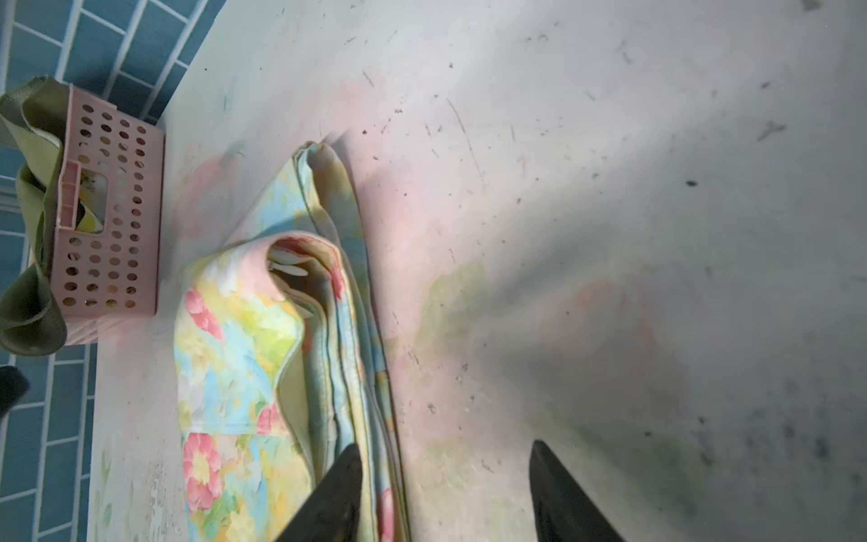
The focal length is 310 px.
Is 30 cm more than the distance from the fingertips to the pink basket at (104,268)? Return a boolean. false
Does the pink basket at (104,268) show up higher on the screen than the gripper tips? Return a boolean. true
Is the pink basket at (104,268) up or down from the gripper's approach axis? down
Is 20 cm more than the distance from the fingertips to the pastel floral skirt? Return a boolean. true
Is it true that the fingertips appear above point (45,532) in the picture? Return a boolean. true
